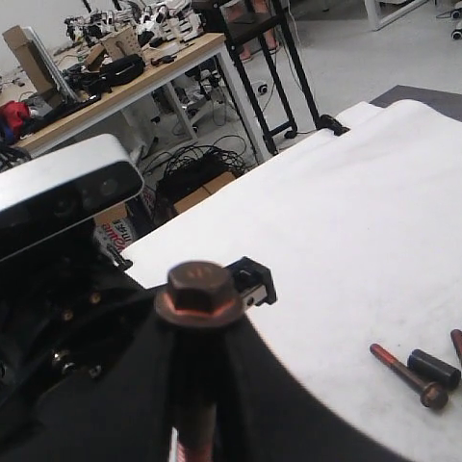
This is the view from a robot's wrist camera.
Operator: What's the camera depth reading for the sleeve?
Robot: about 0.359 meters
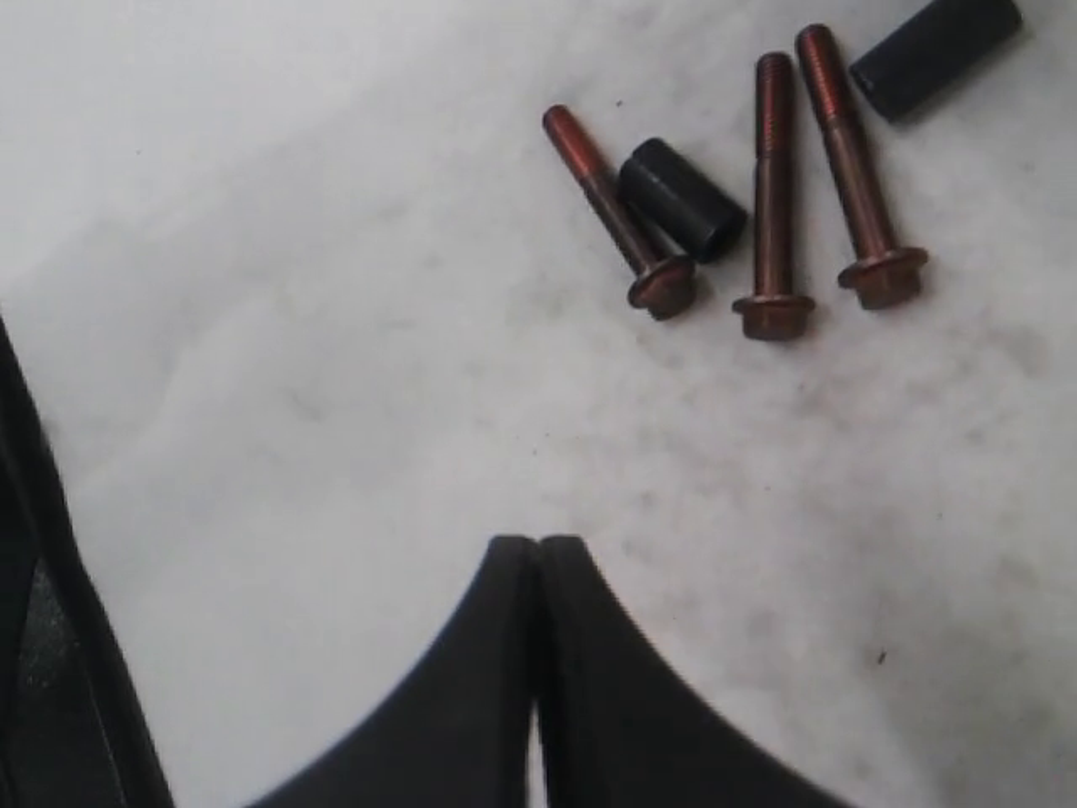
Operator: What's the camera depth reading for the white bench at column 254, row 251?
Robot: about 0.305 meters
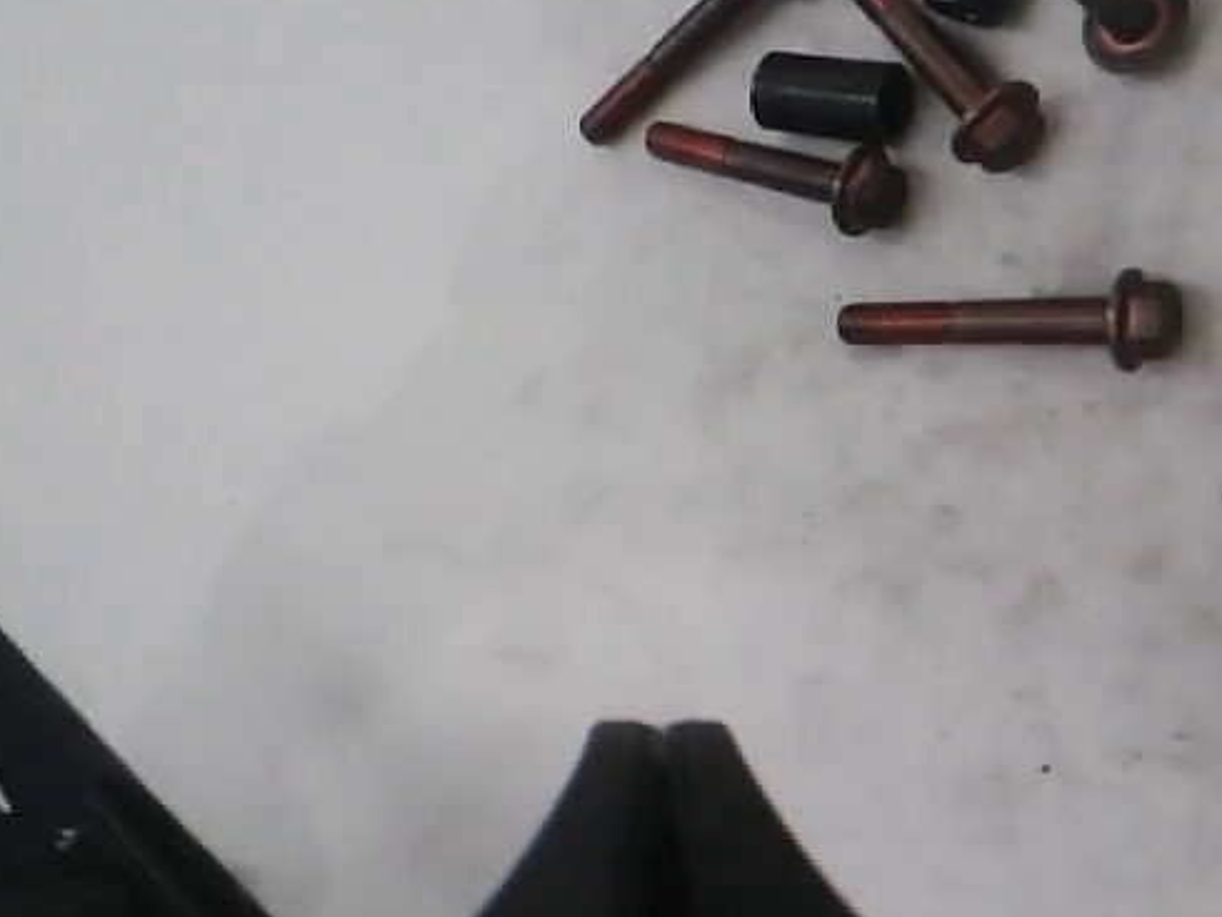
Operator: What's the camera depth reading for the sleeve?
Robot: about 0.273 meters
